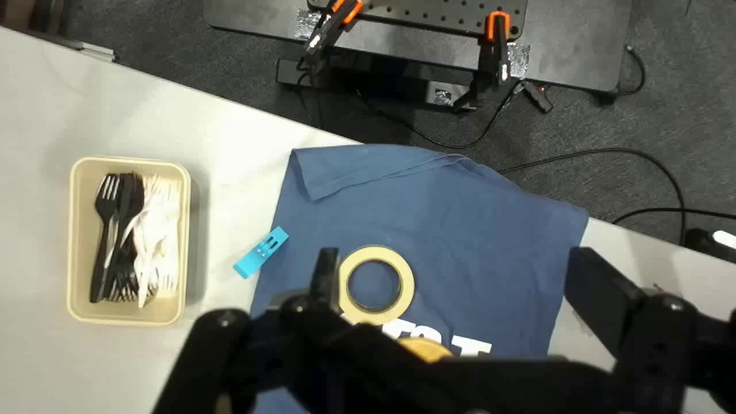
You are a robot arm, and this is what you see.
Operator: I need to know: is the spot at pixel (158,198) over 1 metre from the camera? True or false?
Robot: False
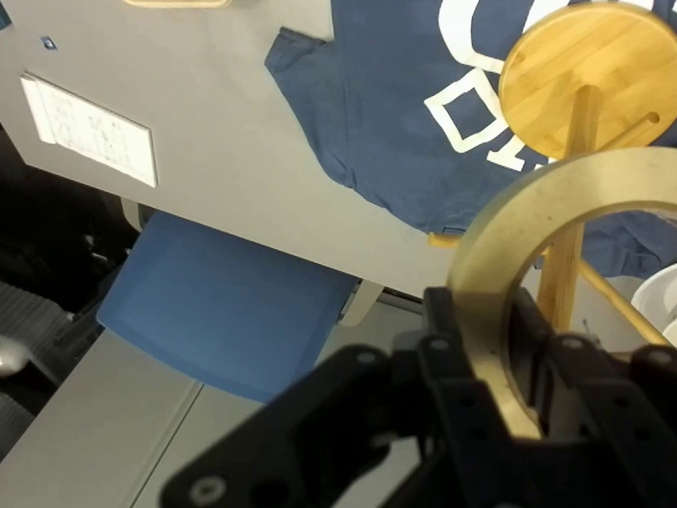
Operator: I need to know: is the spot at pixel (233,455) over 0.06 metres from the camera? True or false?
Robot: True
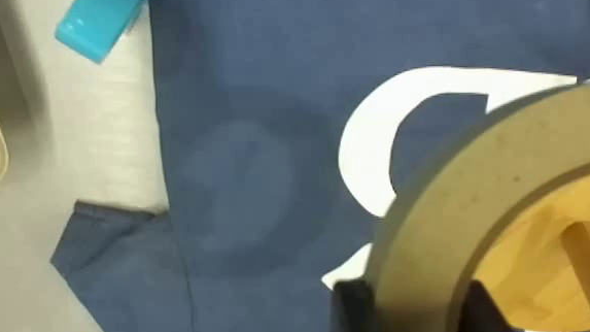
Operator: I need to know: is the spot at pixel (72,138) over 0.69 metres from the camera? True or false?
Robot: False
